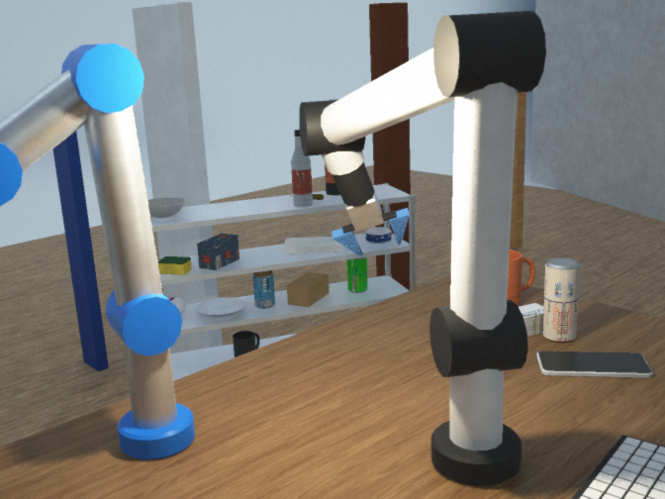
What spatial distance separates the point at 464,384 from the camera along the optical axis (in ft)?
2.911

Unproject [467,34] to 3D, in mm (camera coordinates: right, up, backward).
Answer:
(131, 209, -745)

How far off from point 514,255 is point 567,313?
221 mm

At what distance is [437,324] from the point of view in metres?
0.894

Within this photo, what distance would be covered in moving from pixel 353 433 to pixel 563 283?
45.3 centimetres

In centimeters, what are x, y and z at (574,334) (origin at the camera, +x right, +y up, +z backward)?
(40.1, -14.0, -127.9)

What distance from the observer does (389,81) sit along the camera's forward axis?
3.038ft

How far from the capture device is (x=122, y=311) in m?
0.928

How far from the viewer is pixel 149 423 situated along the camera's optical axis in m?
0.978

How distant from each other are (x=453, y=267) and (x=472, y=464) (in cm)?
23.1

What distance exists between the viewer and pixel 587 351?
122.2 centimetres

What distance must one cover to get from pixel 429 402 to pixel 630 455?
279 millimetres

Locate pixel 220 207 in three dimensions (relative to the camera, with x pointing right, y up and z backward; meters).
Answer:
(-0.351, 0.132, -2.367)

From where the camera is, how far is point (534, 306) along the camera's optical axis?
134.1 cm

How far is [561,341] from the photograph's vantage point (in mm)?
1274

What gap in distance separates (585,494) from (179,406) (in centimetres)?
52.6

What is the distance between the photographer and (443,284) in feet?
5.197

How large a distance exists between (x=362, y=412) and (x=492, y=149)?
0.455m
